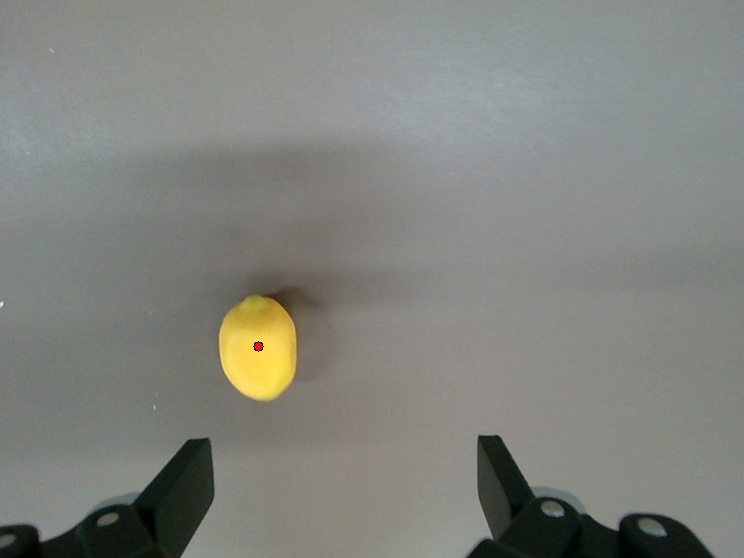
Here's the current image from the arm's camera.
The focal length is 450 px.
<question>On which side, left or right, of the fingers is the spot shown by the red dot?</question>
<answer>Left</answer>
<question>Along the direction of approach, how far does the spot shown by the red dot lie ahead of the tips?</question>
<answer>About 18.5 centimetres</answer>
